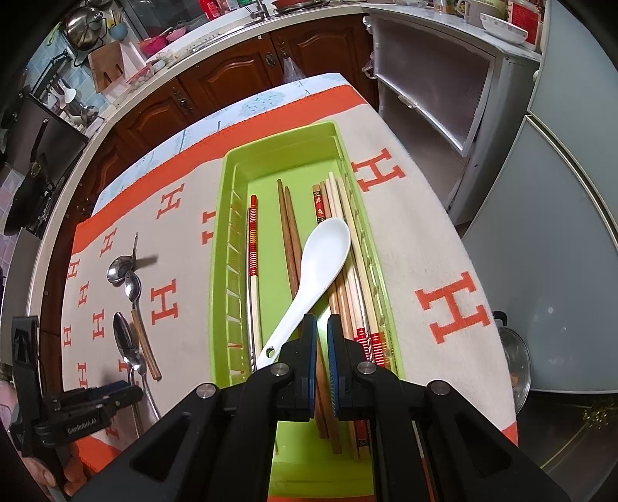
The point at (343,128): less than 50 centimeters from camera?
Yes

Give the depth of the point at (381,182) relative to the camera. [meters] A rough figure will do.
Its depth is about 0.21 meters.

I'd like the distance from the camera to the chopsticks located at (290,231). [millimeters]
Its depth is about 210 millimeters.

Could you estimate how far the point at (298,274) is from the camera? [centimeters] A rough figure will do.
19 centimeters or so.

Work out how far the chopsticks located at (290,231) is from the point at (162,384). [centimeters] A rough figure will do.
Looks like 21 centimeters.

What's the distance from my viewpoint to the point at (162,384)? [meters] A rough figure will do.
0.18 meters or so.

